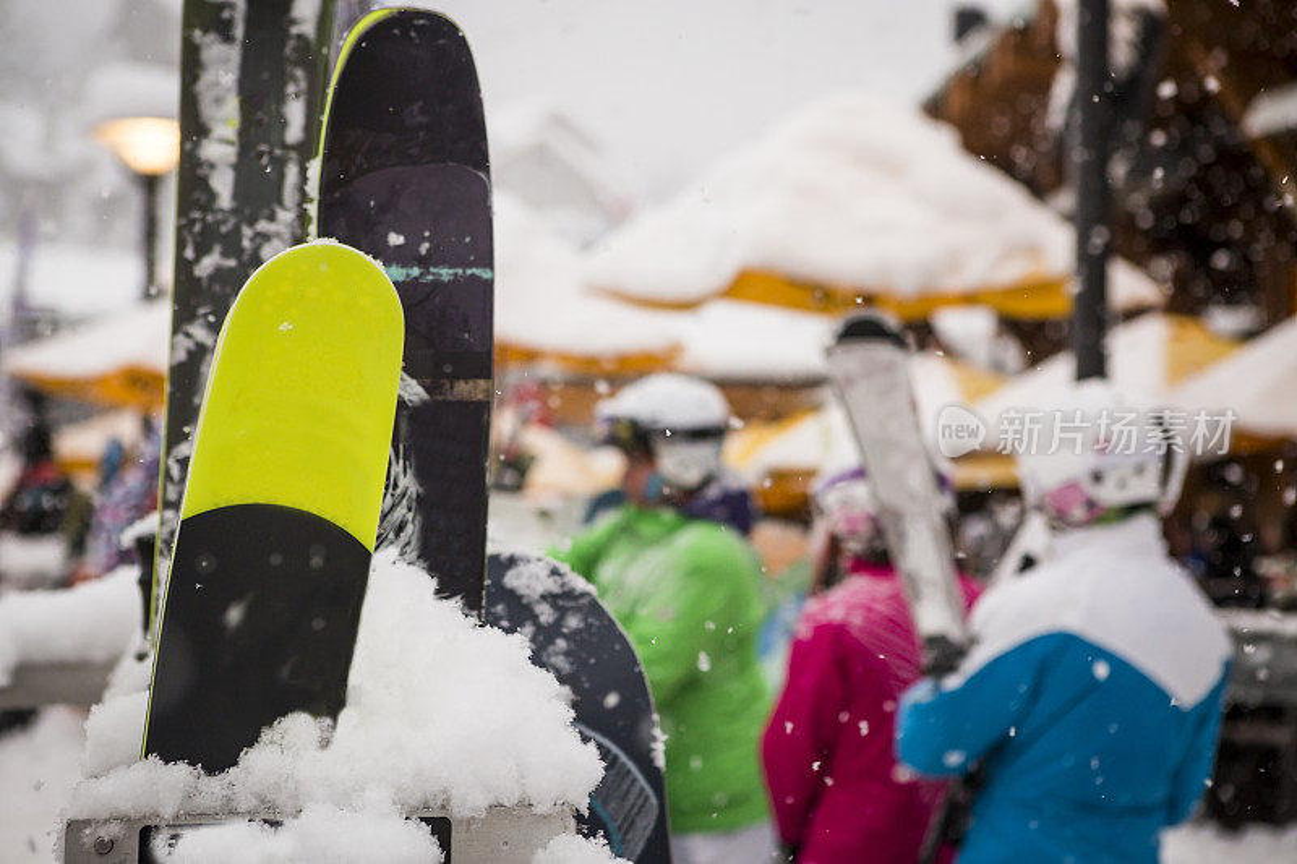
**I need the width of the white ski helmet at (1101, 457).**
0.22m

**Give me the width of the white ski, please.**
0.09m

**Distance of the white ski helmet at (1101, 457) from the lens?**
2.88m

